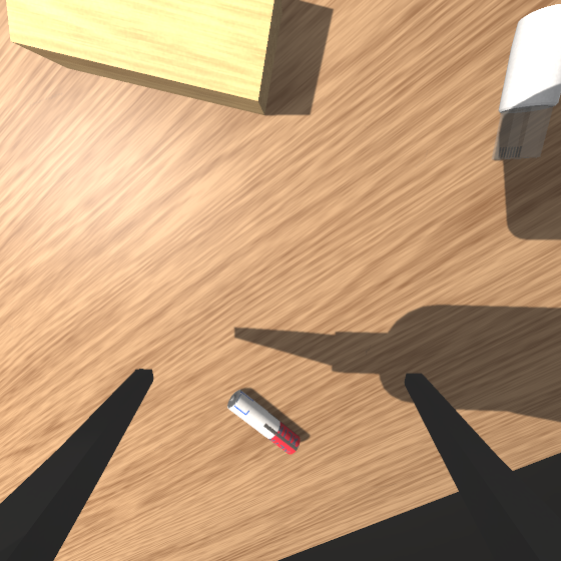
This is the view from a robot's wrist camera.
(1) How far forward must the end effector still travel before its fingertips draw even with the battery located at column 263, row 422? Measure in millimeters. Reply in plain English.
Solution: The forward distance from the fingertips along the gripper's pointing direction to the battery located at column 263, row 422 is 26 mm.
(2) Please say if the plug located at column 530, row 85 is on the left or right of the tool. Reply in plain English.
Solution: The plug located at column 530, row 85 is positioned to the gripper's right.
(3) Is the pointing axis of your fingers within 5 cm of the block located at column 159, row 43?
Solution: No.
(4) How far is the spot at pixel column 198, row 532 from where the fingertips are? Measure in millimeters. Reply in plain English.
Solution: Measured at the fingertips, my distance to the spot at pixel column 198, row 532 is 177 mm.
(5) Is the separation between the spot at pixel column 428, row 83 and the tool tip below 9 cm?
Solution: No.
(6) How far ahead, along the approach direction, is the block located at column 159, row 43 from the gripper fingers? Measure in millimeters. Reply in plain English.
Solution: The fingertips would draw even with the block located at column 159, row 43 after a forward move of 15 mm.
